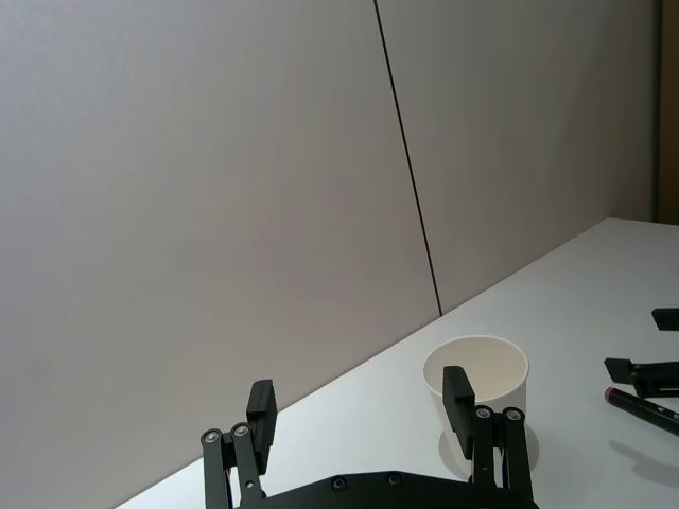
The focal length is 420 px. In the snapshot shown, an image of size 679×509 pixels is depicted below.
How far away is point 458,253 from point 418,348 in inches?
6.09

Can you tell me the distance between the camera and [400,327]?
586mm

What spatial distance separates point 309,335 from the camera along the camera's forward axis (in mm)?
515

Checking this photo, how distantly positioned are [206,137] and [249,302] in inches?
7.22

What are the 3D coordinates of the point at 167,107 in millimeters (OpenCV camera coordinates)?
(-166, -134, 396)

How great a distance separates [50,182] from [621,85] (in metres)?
0.869

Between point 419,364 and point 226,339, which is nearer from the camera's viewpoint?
point 226,339

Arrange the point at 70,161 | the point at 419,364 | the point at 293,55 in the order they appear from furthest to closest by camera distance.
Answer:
the point at 419,364 → the point at 293,55 → the point at 70,161

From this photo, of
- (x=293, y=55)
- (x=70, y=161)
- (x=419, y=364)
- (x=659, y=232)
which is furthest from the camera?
(x=659, y=232)

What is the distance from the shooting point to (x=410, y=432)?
0.432 metres

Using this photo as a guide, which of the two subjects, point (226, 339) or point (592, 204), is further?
point (592, 204)

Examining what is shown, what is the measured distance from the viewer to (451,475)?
376mm

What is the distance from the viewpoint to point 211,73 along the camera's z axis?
0.410 m

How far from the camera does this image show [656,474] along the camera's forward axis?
0.336 metres

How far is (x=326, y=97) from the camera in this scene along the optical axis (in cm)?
47.2

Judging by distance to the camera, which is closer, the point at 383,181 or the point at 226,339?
the point at 226,339

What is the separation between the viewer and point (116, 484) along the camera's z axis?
431 millimetres

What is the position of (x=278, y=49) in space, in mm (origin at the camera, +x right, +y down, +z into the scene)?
(-66, -209, 437)

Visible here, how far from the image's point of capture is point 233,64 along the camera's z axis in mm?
418

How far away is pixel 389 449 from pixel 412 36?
1.553 ft

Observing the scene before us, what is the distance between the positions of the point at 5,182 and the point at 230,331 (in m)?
0.247

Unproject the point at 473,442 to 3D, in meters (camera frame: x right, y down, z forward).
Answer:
(0.047, 0.069, 0.148)

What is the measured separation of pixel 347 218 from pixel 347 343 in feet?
0.533
